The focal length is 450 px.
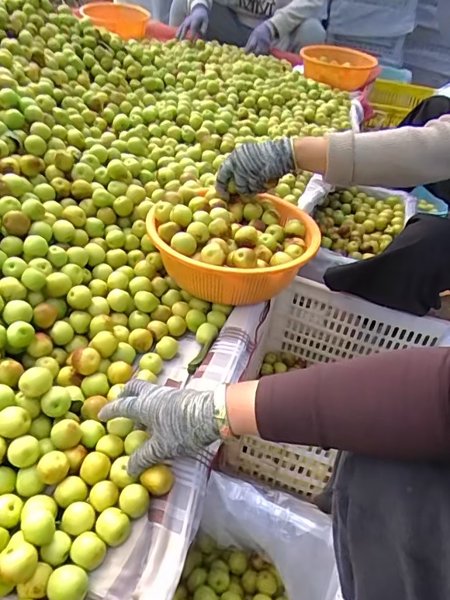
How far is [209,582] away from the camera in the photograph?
0.659m

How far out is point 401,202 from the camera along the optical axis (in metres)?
1.307

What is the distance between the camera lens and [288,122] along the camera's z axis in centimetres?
123.0

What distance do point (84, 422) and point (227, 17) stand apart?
7.793ft

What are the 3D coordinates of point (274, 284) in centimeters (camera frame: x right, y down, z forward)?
(7.0, -2.3, 64.0)

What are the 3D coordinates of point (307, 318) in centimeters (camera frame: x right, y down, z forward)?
(18.3, 4.2, 99.9)

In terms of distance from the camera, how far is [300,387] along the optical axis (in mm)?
409

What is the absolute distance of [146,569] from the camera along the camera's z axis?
1.502 ft

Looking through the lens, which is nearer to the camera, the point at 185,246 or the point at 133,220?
the point at 185,246

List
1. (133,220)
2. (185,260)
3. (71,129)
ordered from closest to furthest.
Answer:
1. (185,260)
2. (133,220)
3. (71,129)

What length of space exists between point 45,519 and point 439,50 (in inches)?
112.02

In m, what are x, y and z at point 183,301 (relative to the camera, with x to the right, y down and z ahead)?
(-0.067, 0.002, 0.730)

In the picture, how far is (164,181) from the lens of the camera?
2.802ft

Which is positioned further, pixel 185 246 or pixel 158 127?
pixel 158 127

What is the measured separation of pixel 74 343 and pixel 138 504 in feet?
0.836

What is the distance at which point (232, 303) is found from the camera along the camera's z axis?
68.4 cm

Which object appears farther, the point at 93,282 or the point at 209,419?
the point at 93,282

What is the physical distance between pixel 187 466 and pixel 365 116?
127.6 centimetres

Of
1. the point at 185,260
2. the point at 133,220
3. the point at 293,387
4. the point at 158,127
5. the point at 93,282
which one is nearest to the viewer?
the point at 293,387

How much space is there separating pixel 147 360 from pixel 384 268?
46.0 centimetres

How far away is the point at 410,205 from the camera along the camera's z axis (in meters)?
1.320

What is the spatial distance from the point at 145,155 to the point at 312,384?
70.9 centimetres

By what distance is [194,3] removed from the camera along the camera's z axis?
2.129 metres
